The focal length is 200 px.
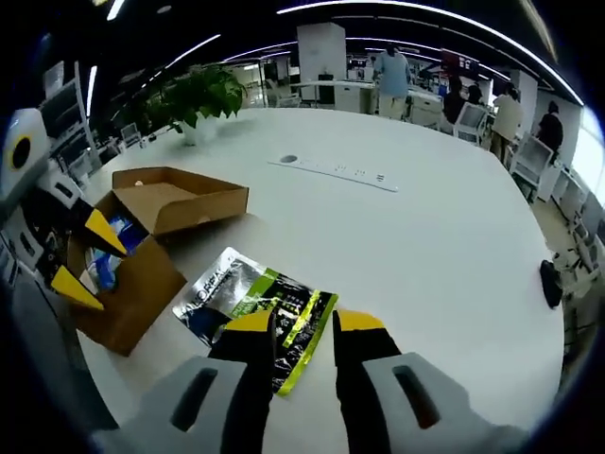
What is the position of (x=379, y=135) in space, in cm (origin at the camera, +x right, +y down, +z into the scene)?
(24.2, -27.9, 55.8)

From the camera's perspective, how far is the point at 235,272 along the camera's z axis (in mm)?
231

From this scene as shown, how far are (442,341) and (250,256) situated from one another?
0.26 m

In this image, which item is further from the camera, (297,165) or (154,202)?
(297,165)

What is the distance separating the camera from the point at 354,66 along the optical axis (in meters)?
4.06

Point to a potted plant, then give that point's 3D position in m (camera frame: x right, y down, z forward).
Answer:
(194,95), at (-0.359, -0.421, 0.480)

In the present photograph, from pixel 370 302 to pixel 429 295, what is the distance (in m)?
0.08

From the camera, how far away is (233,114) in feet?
3.26

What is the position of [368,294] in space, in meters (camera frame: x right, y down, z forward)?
(0.071, 0.079, 0.202)

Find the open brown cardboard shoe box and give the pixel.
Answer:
(137, 293)

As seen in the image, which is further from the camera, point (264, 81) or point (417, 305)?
point (264, 81)

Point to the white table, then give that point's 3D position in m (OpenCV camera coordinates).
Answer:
(444, 246), at (0.206, 0.034, 0.236)

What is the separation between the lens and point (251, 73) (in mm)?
4559

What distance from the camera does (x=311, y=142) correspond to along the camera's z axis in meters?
0.53

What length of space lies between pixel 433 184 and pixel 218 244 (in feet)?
1.37

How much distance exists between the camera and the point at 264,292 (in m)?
0.21

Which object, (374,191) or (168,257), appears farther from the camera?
(374,191)

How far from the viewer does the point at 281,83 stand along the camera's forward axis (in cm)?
452.9

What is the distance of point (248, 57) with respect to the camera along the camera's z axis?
427.7 cm

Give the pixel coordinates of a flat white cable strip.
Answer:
(331, 170)

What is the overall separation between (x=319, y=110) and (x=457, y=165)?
0.68m
